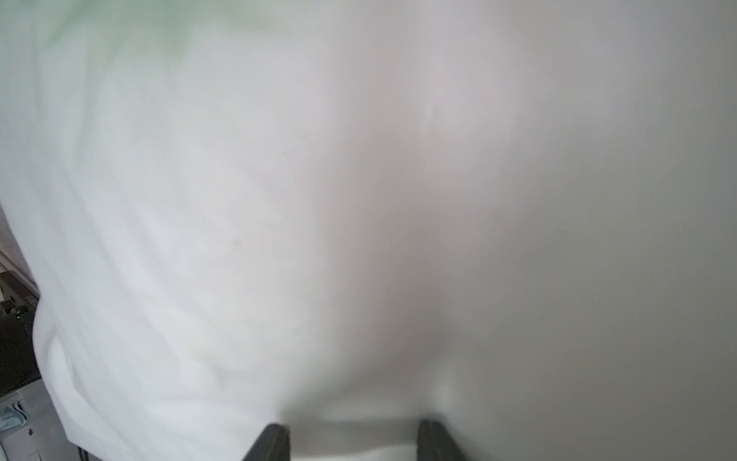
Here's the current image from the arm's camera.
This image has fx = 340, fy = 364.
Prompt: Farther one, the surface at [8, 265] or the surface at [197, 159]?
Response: the surface at [8, 265]

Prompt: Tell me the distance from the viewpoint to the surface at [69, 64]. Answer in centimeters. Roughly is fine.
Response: approximately 7 centimeters

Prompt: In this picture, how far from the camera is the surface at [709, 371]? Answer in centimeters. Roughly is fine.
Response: approximately 6 centimeters

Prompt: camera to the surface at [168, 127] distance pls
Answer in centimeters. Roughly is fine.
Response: approximately 6 centimeters

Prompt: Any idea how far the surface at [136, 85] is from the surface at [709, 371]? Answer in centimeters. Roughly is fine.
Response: approximately 12 centimeters

